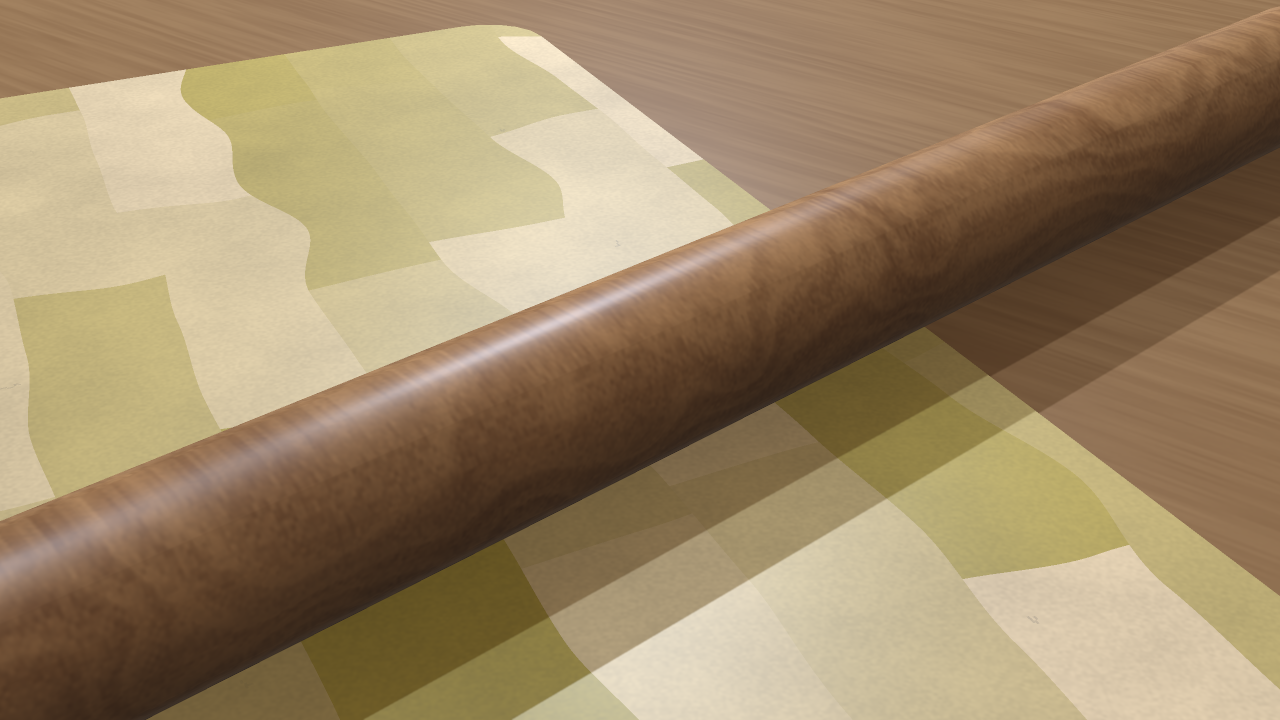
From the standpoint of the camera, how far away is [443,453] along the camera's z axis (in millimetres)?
173

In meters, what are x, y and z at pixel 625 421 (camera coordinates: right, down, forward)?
(-0.002, 0.007, 0.188)

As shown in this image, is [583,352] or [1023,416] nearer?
[583,352]

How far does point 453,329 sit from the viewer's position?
239 mm

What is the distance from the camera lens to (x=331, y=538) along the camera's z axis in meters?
0.164

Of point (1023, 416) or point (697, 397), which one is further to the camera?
point (1023, 416)

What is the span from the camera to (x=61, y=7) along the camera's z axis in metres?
0.373

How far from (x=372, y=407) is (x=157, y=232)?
0.369 ft

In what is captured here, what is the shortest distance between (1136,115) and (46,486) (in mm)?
176

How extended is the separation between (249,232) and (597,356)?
105 millimetres

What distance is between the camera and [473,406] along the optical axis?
177mm

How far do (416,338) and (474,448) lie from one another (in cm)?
6.5

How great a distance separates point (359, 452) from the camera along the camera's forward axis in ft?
0.552

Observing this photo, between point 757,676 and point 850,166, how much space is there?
143 mm

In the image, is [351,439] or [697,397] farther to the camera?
[697,397]

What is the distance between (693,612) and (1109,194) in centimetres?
10.9

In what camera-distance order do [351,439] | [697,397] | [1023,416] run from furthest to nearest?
1. [1023,416]
2. [697,397]
3. [351,439]

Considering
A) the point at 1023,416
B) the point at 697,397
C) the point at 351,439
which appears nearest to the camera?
the point at 351,439

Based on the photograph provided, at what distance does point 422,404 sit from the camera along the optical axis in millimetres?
175

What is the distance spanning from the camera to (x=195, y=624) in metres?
0.156

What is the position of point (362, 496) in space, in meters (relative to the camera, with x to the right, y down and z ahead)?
(-0.030, 0.015, 0.167)

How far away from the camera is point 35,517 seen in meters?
0.155

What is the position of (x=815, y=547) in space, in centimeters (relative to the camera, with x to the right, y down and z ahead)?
(2.2, 2.3, 19.2)
